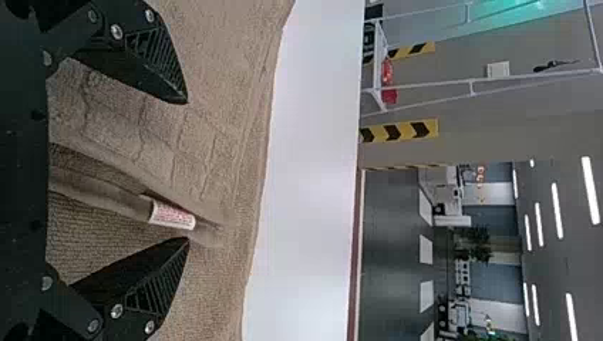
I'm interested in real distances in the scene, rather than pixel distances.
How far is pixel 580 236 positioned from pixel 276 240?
7.467 m

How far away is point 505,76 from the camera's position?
1.854m

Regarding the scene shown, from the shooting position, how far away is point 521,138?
2029 mm

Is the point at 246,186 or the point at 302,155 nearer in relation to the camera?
the point at 246,186

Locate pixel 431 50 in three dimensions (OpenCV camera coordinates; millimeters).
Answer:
(907, -860, 2219)

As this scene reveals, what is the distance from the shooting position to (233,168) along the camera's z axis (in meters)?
0.248

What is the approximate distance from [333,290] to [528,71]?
209.0 centimetres

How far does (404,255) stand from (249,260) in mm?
5032

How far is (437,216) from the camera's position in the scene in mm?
8476

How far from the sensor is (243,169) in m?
0.259

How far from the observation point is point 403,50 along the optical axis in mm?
2322

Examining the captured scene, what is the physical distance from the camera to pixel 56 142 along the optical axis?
5.60 inches

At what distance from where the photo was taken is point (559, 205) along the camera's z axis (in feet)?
22.082

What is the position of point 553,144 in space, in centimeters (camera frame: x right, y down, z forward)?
(166.7, -16.9, 205.7)

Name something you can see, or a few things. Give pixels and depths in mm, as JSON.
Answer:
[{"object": "tag", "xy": [172, 215], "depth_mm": 182}]

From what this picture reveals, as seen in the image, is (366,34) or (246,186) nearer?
(246,186)

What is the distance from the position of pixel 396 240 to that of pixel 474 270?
9.625 m

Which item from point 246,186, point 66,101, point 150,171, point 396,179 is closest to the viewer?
point 66,101
